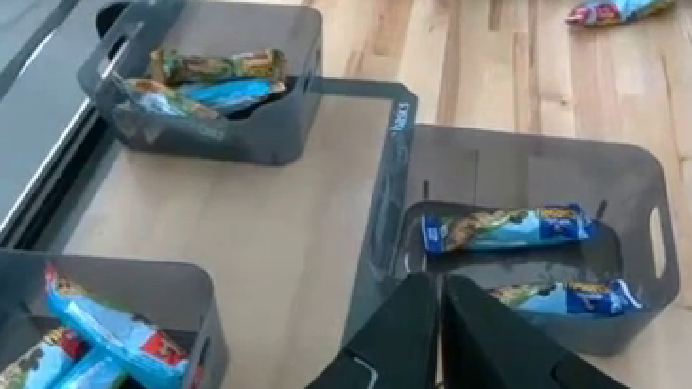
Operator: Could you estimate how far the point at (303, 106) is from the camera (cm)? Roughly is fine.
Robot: Approximately 55 cm.
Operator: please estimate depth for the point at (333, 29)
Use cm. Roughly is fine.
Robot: Approximately 68 cm.
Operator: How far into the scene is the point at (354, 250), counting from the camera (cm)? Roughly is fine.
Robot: Approximately 49 cm.
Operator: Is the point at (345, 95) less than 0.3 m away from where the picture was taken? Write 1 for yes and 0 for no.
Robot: 0
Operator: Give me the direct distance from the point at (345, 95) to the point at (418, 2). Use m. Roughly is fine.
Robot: Approximately 0.18 m.
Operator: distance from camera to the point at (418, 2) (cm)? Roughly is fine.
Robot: Approximately 70 cm.
